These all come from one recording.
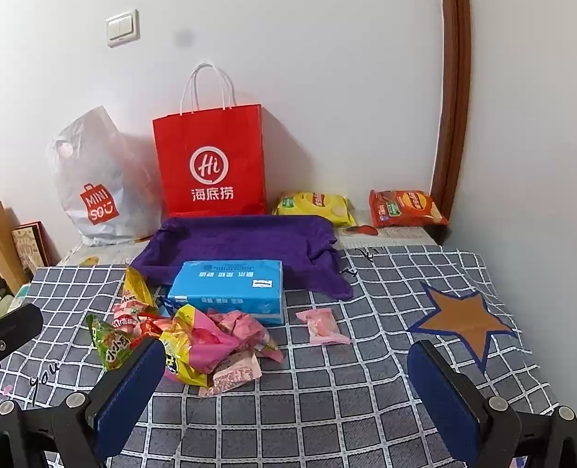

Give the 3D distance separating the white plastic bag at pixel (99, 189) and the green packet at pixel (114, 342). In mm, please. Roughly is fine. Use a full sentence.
The distance from the white plastic bag at pixel (99, 189) to the green packet at pixel (114, 342) is 388mm.
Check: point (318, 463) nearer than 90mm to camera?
no
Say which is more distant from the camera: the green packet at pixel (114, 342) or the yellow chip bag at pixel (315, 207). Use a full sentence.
Of the green packet at pixel (114, 342) and the yellow chip bag at pixel (315, 207), the one sitting further away is the yellow chip bag.
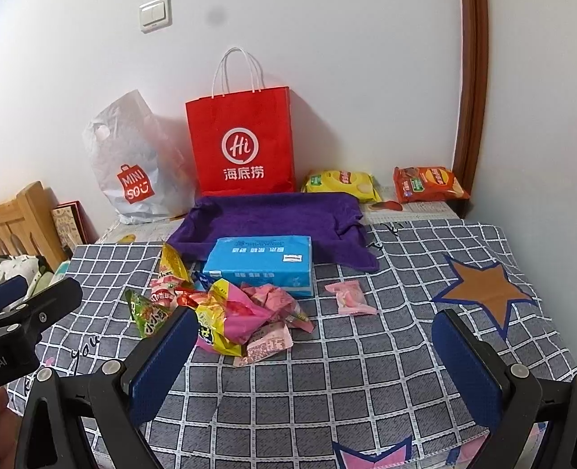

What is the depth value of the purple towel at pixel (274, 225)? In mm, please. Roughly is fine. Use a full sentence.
The z-distance from the camera to the purple towel at pixel (274, 225) is 578mm.
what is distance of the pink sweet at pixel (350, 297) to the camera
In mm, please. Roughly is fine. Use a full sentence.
From the lens, the pink sweet at pixel (350, 297) is about 356mm away.
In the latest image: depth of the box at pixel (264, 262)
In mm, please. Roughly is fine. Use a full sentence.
By my estimate, the box at pixel (264, 262) is 389mm from the camera.
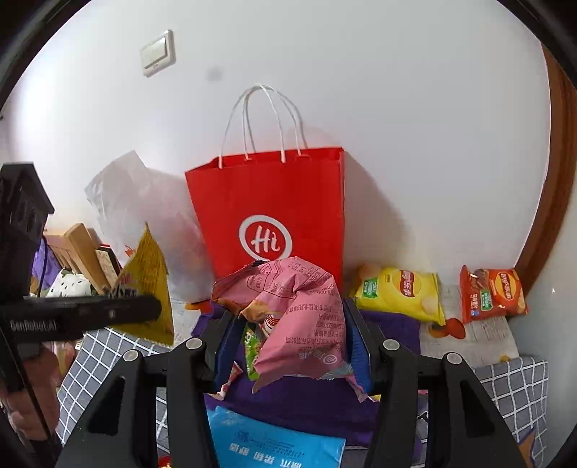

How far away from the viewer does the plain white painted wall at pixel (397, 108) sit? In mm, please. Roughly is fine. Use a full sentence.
Measured from the camera, the plain white painted wall at pixel (397, 108) is 262mm away.
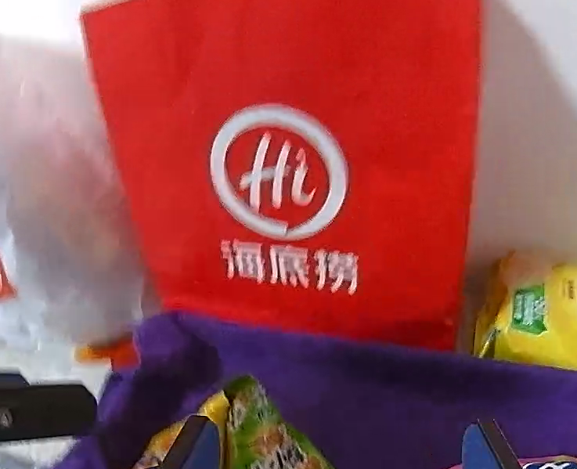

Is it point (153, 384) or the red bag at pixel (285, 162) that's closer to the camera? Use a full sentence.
In the depth comparison of point (153, 384) and the red bag at pixel (285, 162), the closer one is the red bag at pixel (285, 162).
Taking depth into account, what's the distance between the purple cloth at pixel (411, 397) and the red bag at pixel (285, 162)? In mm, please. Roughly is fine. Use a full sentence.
Taking depth into account, the purple cloth at pixel (411, 397) and the red bag at pixel (285, 162) are 176mm apart.
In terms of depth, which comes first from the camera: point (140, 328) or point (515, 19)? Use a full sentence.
Comparing how far point (140, 328) and point (515, 19) are from the camera, the nearer is point (515, 19).
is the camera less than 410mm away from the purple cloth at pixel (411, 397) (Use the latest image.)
yes
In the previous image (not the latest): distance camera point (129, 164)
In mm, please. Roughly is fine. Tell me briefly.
The distance from the camera to point (129, 164) is 289mm.
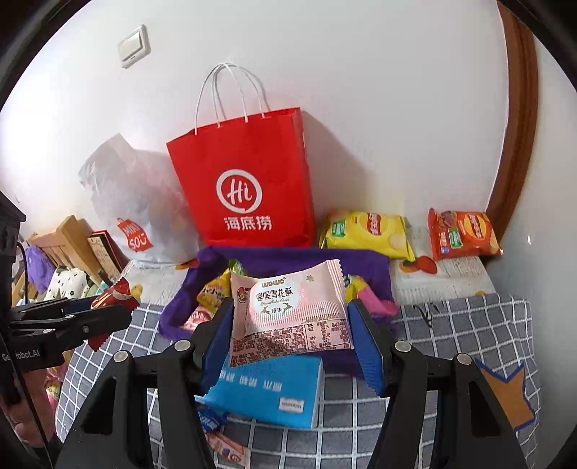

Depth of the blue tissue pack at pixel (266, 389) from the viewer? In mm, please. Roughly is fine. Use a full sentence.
The camera sees the blue tissue pack at pixel (266, 389) at a depth of 206mm.
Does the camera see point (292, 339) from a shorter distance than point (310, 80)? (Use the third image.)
yes
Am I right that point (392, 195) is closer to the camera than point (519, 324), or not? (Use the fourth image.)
yes
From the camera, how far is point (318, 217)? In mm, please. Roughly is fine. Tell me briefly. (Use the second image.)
Looking through the camera, point (318, 217) is about 585mm away.
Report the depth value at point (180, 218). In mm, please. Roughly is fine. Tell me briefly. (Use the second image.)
Point (180, 218) has a depth from the camera of 653mm.
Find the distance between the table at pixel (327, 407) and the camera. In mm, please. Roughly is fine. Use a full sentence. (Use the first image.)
Along the camera's viewing axis, the table at pixel (327, 407) is 266mm out.
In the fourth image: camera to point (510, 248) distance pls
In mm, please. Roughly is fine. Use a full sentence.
From where the picture was taken, point (510, 248) is about 372mm away.
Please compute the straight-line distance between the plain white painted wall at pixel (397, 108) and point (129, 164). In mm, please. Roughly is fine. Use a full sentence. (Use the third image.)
A straight line from the plain white painted wall at pixel (397, 108) to point (129, 164) would be 446mm long.
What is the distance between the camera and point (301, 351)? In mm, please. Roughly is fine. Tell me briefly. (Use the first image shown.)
The distance between the lens and point (301, 351) is 343mm.
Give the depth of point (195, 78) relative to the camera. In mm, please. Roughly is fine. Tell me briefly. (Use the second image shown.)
Point (195, 78) is at a depth of 588mm.
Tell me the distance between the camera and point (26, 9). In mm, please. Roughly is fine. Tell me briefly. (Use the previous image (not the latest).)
The depth of point (26, 9) is 364mm.
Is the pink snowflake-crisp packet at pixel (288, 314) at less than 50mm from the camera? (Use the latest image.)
no
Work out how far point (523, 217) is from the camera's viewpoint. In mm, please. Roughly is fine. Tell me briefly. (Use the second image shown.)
Along the camera's viewing axis, point (523, 217) is 439mm out.
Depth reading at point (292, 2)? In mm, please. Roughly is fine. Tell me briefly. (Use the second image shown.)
The camera sees point (292, 2) at a depth of 476mm.
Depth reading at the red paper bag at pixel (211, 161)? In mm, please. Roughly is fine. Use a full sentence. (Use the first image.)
The depth of the red paper bag at pixel (211, 161) is 580mm.
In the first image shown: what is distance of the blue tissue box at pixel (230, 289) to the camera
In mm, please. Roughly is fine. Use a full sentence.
From the lens, the blue tissue box at pixel (230, 289) is about 369mm away.
